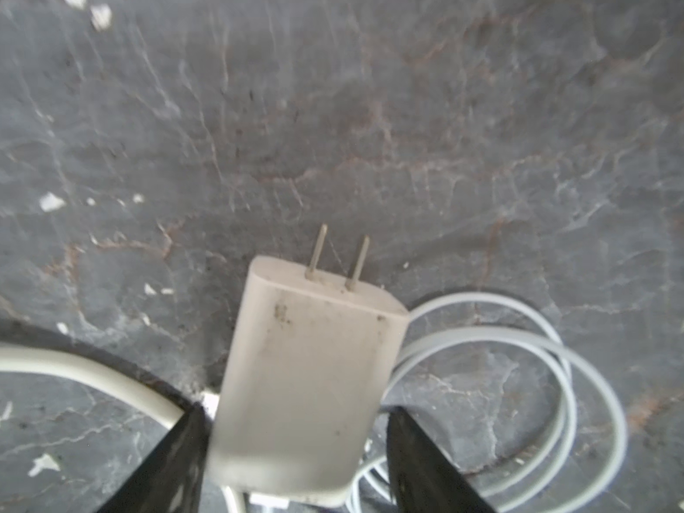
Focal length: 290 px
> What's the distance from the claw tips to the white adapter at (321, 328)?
Right now, the white adapter at (321, 328) is 3.7cm from the gripper tips.
